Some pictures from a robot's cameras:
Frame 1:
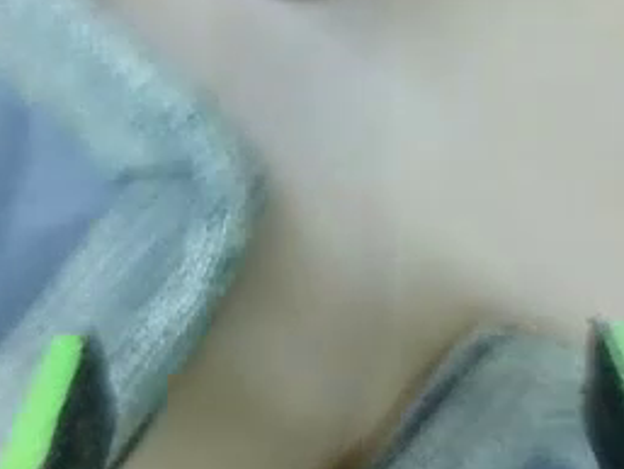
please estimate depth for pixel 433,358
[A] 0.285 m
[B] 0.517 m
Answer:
[A] 0.285 m
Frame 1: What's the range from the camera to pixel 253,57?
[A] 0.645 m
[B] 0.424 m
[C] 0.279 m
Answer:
[C] 0.279 m
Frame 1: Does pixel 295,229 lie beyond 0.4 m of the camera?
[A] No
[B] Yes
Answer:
[A] No
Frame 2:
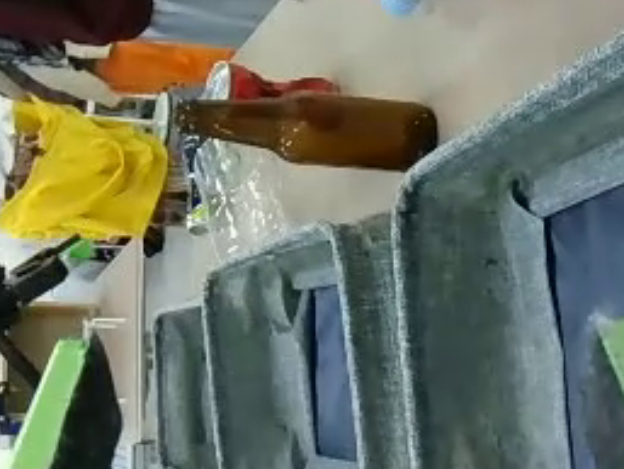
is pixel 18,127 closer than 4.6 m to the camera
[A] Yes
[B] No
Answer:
[A] Yes
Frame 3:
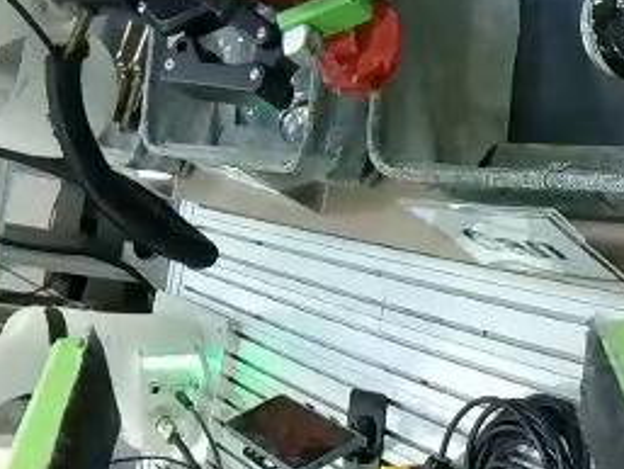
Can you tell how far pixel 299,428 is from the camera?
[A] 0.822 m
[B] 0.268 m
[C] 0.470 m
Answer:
[A] 0.822 m
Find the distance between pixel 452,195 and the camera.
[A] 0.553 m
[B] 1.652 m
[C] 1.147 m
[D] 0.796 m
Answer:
[A] 0.553 m
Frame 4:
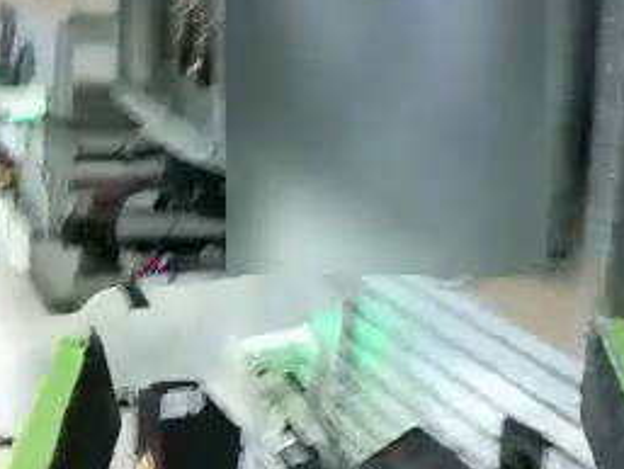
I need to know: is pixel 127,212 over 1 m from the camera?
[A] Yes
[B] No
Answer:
[A] Yes
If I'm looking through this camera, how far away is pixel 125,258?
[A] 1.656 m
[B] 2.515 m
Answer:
[B] 2.515 m
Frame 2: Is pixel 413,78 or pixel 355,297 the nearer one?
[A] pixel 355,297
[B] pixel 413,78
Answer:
[A] pixel 355,297
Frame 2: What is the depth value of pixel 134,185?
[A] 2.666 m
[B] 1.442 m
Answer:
[A] 2.666 m
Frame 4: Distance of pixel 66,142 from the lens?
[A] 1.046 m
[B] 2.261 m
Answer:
[B] 2.261 m
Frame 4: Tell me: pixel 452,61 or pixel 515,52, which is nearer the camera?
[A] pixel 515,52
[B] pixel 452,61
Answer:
[A] pixel 515,52
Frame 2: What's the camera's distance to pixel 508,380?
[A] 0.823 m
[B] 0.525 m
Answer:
[B] 0.525 m
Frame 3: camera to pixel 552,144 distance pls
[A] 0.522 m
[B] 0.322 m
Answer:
[A] 0.522 m
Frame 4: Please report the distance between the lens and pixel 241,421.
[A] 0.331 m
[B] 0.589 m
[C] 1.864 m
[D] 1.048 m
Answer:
[D] 1.048 m
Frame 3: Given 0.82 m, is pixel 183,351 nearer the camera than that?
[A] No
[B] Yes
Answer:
[A] No
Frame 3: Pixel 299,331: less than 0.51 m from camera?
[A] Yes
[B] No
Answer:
[B] No
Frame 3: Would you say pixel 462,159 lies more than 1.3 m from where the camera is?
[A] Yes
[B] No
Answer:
[B] No
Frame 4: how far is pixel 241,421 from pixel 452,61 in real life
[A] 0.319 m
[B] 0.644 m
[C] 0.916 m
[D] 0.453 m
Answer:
[B] 0.644 m
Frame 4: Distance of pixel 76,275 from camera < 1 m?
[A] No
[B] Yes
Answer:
[A] No
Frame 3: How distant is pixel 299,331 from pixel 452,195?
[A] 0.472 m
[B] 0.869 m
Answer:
[A] 0.472 m
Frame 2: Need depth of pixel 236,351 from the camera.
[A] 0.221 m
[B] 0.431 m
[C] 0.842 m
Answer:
[C] 0.842 m
